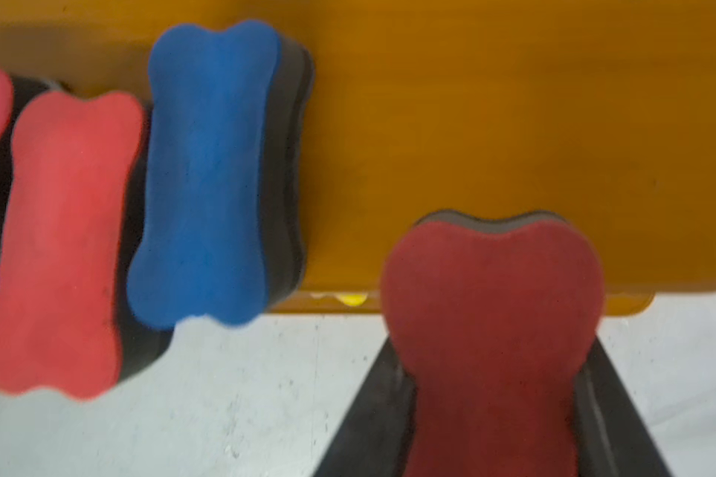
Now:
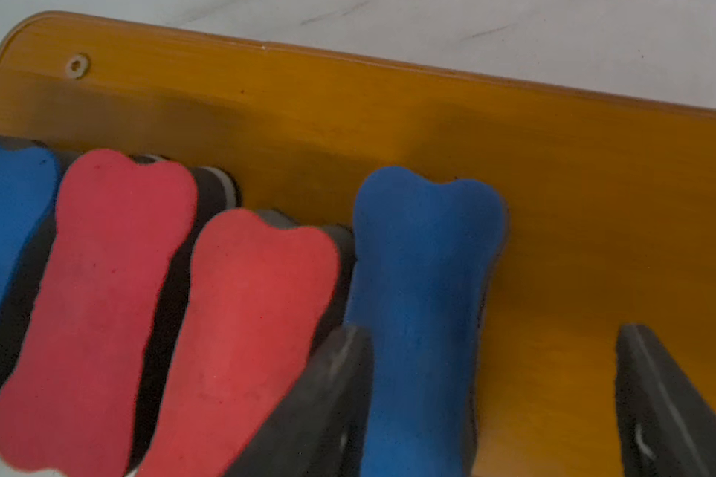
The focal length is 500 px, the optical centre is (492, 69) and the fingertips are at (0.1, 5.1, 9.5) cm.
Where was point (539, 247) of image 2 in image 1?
[339, 84]
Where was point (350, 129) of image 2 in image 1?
[165, 21]
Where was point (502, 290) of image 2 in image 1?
[314, 126]
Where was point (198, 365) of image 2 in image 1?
[28, 229]
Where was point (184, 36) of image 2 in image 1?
out of view
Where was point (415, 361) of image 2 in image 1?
[213, 176]
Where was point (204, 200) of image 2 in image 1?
[20, 95]
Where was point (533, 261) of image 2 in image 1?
[337, 97]
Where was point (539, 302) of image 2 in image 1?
[345, 129]
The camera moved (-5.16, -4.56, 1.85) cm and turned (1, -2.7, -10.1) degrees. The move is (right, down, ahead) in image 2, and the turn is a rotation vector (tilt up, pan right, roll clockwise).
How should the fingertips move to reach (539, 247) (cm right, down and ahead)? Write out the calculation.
Match in image 1: (339, 84)
Lens distortion: small
Without the rotation = (339, 84) rotated by (-1, 2.7, 10.1) degrees = (363, 68)
Parallax in y = 68 − 247 = -179 px
Pixels from centre = 68 − 69 = -1 px
Depth = (focal length × move down − pixels from centre × move ahead) / parallax = (500 × (-4.56) − (-1) × 1.85) / (-179) = (-2280 − (-1.85)) / (-179) = -2278.15 / (-179) = 12.7 cm
Right of the camera ≈ 1.2 cm
Down from the camera ≈ 4.2 cm
From the fingertips = (right, down, depth) − fingertips = (1.2, 4.2, 12.7) − (0.1, 5.1, 9.5) = (1.1, -0.9, 3.2) cm
Would closing now pinch that exact spot? no
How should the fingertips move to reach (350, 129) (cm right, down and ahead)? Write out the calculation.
Match in image 1: (165, 21)
Lens distortion: small
Without the rotation = (165, 21) rotated by (-1, 2.7, 10.1) degrees = (210, -22)
Parallax in y = -22 − 129 = -151 px
Pixels from centre = -22 − 69 = -91 px
Depth = (focal length × move down − pixels from centre × move ahead) / parallax = (500 × (-4.56) − (-91) × 1.85) / (-151) = (-2280 − (-168.35)) / (-151) = -2111.65 / (-151) = 14.0 cm
Right of the camera = (x − centre x) × depth / focal length = (350 − 492) × 14.0 / 500 = -4.0 cm
Down from the camera = (y − centre y) × depth / focal length = (129 − 69) × 14.0 / 500 = 1.7 cm
From the fingertips = (right, down, depth) − fingertips = (-4.0, 1.7, 14.0) − (0.1, 5.1, 9.5) = (-4.1, -3.4, 4.5) cm
Would closing now pinch that exact spot? no
